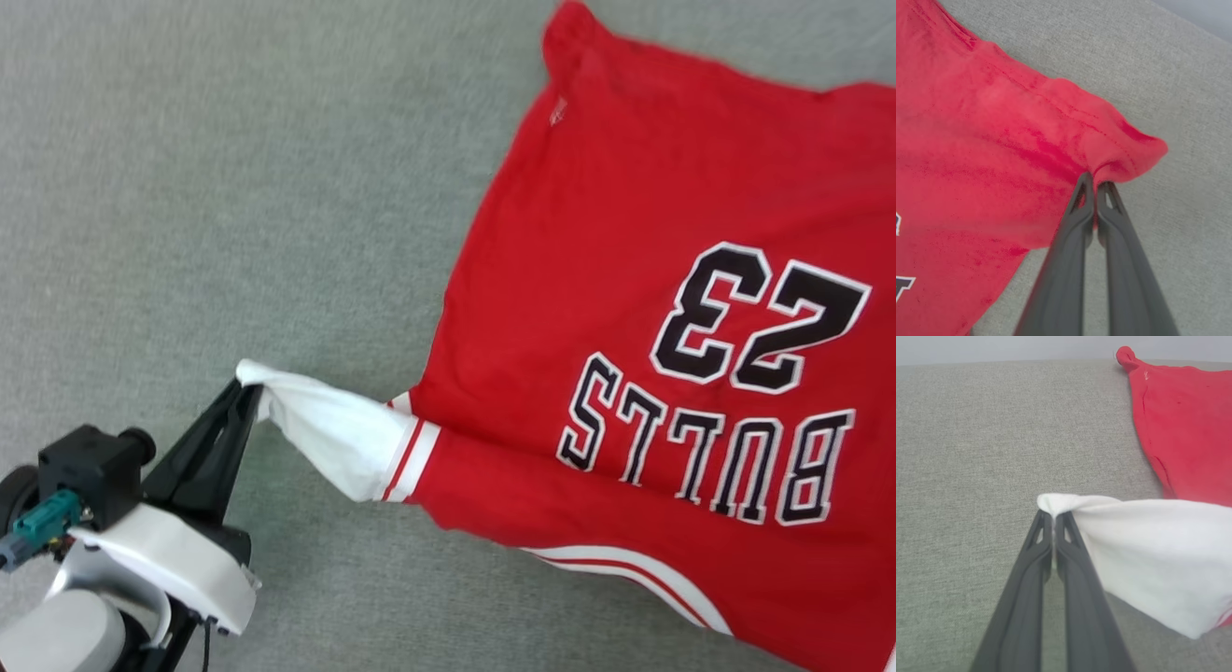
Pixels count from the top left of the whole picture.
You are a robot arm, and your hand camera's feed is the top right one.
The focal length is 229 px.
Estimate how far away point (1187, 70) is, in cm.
22.4
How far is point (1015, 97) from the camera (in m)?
0.18
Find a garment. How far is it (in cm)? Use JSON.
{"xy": [910, 117], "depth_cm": 17.7}
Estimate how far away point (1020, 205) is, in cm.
18.7
